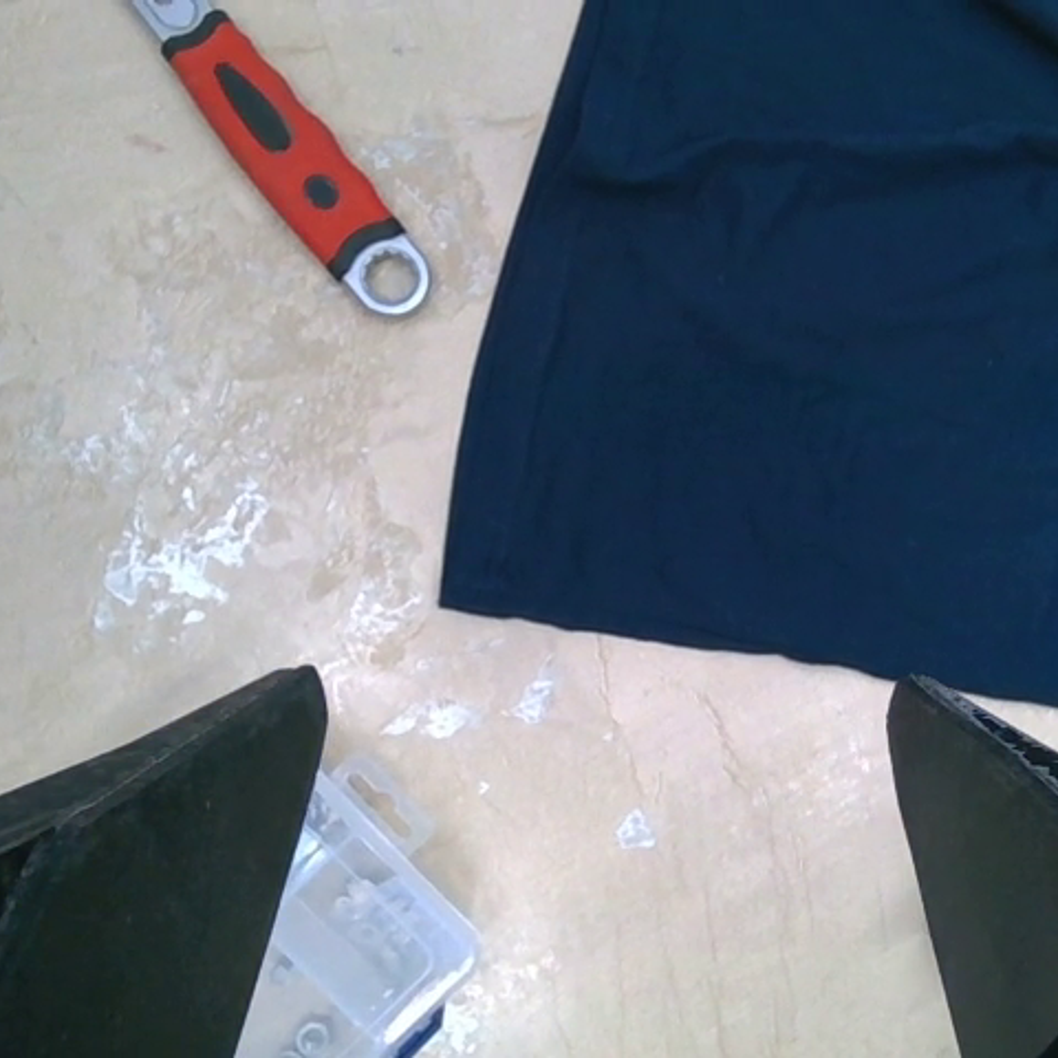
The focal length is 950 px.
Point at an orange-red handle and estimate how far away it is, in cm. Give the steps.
Position in the image: (285, 148)
Edges: (243, 169), (312, 115)
Size in pixels = sqrt((312 - 243)^2 + (169 - 115)^2) = 88 px
Real size: about 3.4 cm
Distance = focal length * real size / size in pixels = 950 * 3.4 / 88 = 36.7 cm
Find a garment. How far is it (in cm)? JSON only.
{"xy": [1006, 395], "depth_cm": 42.4}
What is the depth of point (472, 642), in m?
0.387
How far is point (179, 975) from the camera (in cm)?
10.3
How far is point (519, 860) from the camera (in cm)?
38.9
